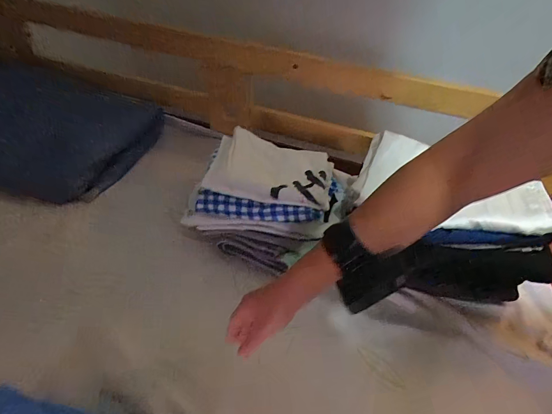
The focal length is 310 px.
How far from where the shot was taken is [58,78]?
48.6 centimetres

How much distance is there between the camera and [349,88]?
2.250 ft

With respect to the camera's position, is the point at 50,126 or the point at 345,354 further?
the point at 50,126

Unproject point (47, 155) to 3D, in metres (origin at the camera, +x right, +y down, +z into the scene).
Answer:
(-0.417, -0.095, 0.559)

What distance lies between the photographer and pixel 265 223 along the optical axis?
557 millimetres

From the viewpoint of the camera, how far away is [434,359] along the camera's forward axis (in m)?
0.46

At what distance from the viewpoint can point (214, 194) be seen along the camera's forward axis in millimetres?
552

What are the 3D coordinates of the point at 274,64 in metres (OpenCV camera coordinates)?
(-0.003, -0.254, 0.546)

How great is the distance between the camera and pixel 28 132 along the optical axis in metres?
0.53

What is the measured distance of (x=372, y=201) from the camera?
0.32 m

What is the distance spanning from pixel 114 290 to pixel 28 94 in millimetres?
347

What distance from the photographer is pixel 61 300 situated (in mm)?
472

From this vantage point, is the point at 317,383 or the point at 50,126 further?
the point at 50,126

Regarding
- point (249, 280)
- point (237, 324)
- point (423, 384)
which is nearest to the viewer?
point (237, 324)

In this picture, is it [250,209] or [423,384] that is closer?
[423,384]

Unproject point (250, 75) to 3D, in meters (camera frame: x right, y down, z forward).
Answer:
(-0.047, -0.245, 0.571)

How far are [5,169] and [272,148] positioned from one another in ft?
1.55

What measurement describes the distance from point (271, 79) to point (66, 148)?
40.7cm

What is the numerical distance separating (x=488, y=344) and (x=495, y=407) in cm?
8.5

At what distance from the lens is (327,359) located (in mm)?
463

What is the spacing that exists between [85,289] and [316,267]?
39.3 cm

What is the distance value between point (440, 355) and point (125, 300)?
0.50m

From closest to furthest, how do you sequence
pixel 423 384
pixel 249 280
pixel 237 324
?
1. pixel 237 324
2. pixel 423 384
3. pixel 249 280
